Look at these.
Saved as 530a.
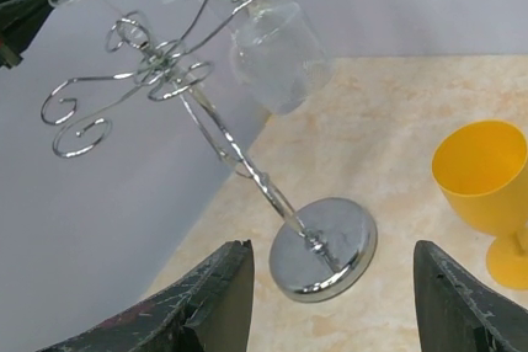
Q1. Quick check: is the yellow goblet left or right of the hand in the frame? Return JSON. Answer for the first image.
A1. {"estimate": "right"}

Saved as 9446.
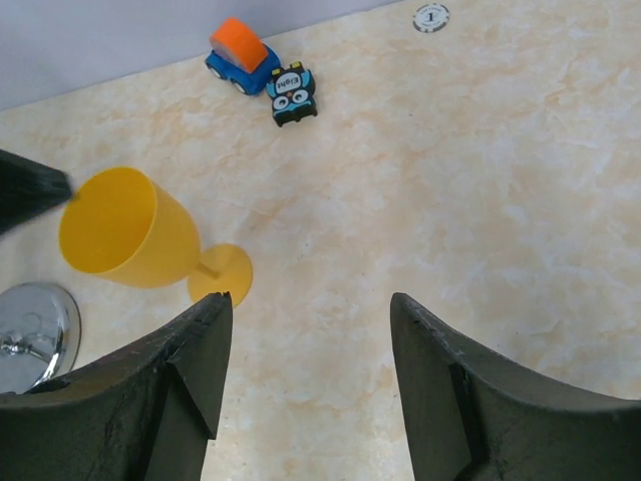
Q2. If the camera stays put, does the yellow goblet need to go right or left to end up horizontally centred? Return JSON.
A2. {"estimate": "right"}

